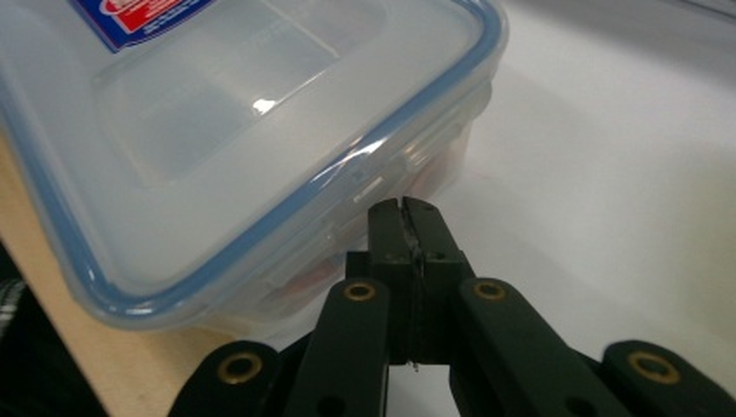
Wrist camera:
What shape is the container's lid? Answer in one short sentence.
The lid is rectangular with rounded corners.
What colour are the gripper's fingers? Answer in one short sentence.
The gripper's fingers are black.
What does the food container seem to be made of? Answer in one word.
Plastic
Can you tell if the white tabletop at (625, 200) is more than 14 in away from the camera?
No.
